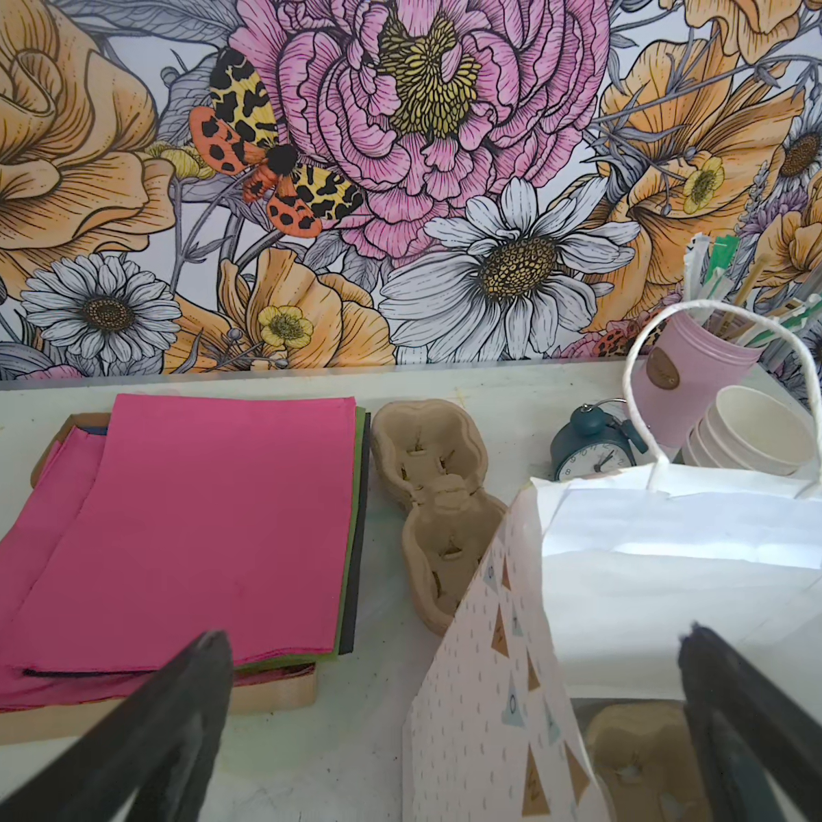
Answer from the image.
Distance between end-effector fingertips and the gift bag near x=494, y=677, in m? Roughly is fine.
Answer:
0.09 m
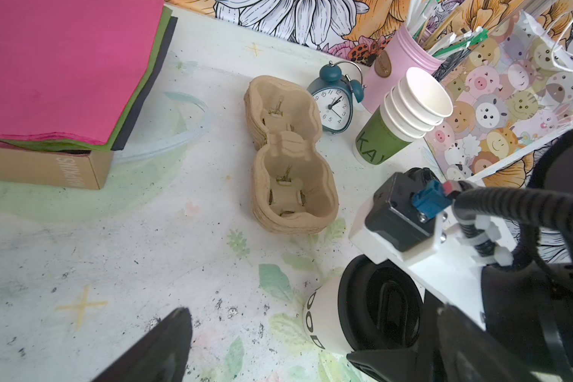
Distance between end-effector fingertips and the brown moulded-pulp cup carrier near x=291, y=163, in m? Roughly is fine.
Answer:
0.25 m
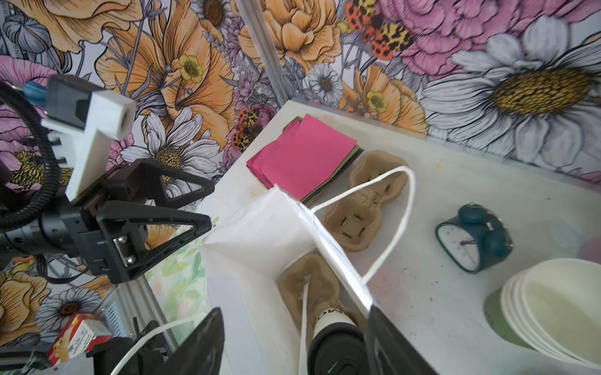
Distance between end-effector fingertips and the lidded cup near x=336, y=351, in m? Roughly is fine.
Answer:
0.20 m
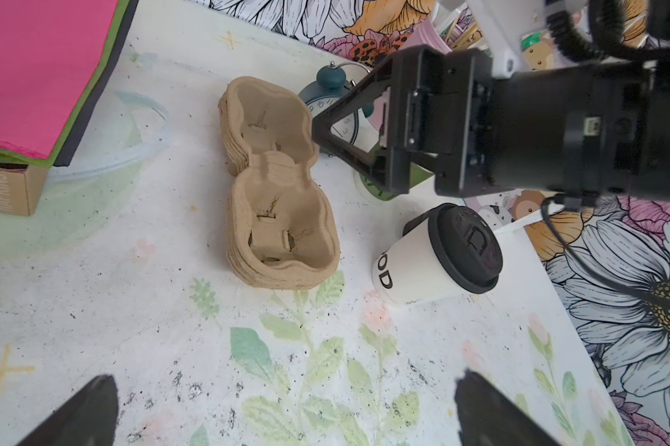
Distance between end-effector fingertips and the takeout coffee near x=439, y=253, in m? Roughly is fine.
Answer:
0.28 m
